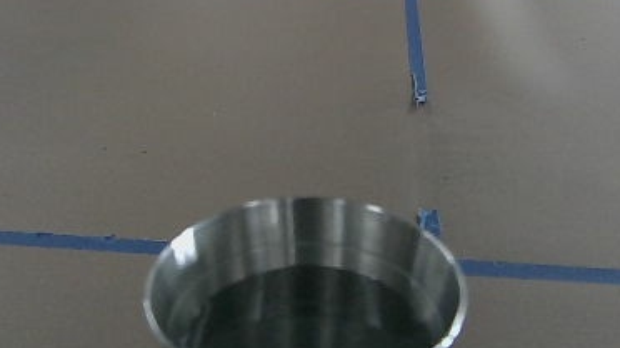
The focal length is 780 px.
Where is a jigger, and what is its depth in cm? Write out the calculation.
Pixel: (305, 315)
Edge pixels: (162, 343), (452, 343)
Size in the image = 452 - 162 = 290 px
Physical size ≈ 4.4 cm
Depth = focal length · physical size / size in the image = 780 · 4.4 / 290 = 11.8 cm
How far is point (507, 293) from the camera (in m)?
0.295
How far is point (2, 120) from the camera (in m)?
0.440
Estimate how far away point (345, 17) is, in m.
0.607
